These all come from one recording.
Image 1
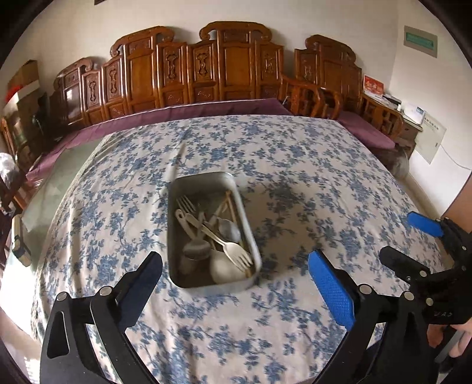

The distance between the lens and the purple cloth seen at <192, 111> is 1.01 m.
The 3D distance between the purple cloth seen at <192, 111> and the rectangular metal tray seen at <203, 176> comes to 0.86 m.
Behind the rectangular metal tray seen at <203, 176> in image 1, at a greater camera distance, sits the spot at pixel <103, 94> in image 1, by 0.62 m.
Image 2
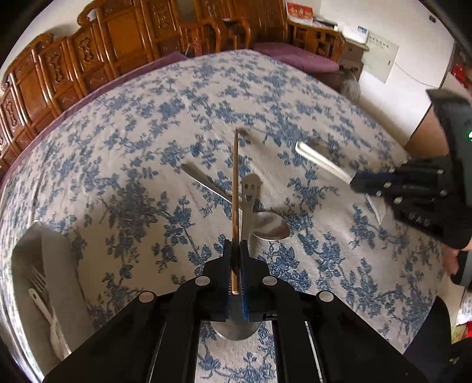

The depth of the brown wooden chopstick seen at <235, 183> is 0.17 m.
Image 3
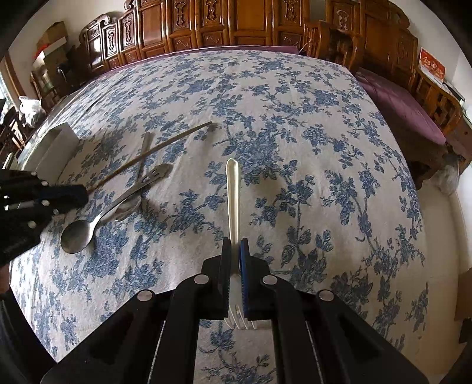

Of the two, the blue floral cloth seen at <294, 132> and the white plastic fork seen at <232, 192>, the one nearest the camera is the white plastic fork.
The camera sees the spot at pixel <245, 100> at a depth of 0.25 m.
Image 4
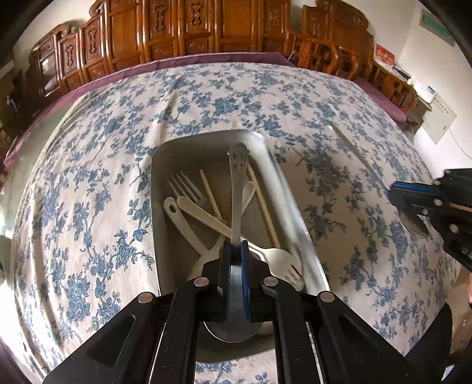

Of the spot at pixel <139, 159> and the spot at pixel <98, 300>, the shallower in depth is the spot at pixel <98, 300>.
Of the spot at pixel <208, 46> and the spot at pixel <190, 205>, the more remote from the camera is the spot at pixel <208, 46>.
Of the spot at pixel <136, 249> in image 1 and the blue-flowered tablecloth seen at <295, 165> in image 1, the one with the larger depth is the blue-flowered tablecloth seen at <295, 165> in image 1.
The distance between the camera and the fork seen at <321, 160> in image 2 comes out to 0.20 m.
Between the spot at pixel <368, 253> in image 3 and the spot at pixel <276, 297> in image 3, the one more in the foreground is the spot at pixel <276, 297> in image 3.
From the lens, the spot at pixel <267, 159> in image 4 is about 0.19 m away.
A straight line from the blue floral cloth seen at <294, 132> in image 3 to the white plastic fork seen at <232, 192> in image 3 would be 0.12 m long.
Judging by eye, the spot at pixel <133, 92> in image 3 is 0.32 m from the camera.
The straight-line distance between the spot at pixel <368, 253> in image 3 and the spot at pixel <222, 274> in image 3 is 0.14 m.
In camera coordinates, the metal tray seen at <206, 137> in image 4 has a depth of 0.19 m.
